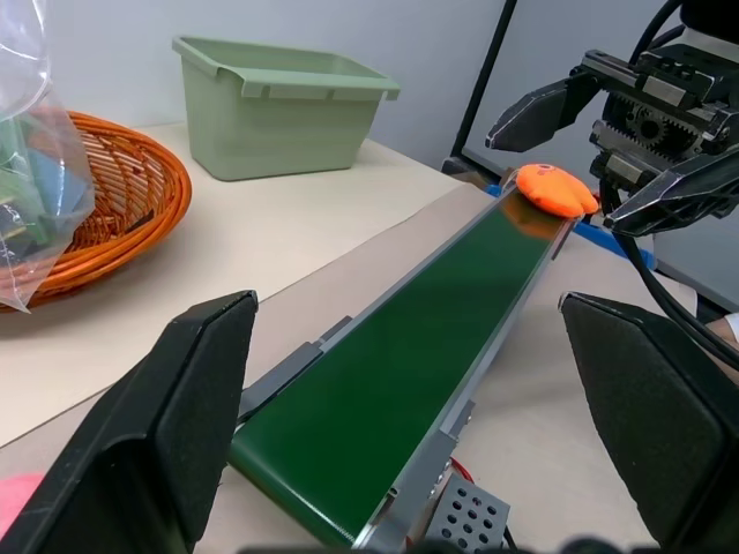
1. What's the depth to the spot at column 495, row 206?
22.5 inches
2. What distance separates the spot at column 243, row 338 from the camera?
3.7 inches
3. How far would I have to move to get from the spot at column 353, row 151 to the spot at column 666, row 129 in a straight line?
22.7 inches
4. Is it the spot at column 515, row 510 or the spot at column 666, row 129 that's farther from the camera?
The spot at column 515, row 510
5. Give the depth of the spot at column 353, row 151 relative to the camera.
28.9 inches
6. Depth estimate for the spot at column 165, row 494, please.
2.5 inches
